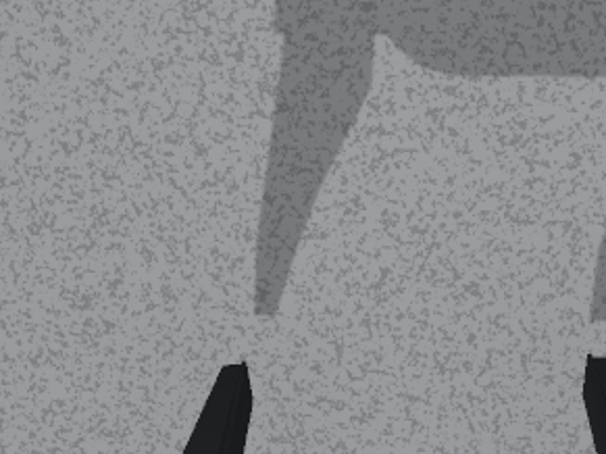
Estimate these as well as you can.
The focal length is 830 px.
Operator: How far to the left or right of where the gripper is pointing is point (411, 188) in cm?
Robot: 0.1 to the left
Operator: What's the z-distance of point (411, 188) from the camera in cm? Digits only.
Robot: 15.7
